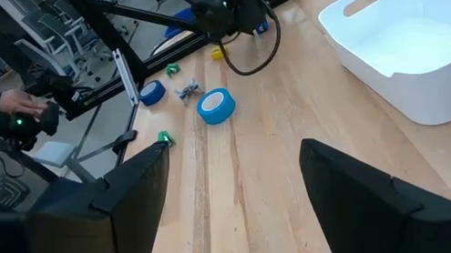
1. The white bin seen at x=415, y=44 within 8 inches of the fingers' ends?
No.
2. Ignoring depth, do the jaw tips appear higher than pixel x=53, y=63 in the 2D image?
No.
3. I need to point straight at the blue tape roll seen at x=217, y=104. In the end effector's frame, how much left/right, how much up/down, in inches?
right 0.3, down 4.6
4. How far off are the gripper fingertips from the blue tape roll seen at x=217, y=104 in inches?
14.6
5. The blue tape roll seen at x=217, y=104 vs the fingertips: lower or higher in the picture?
Higher.
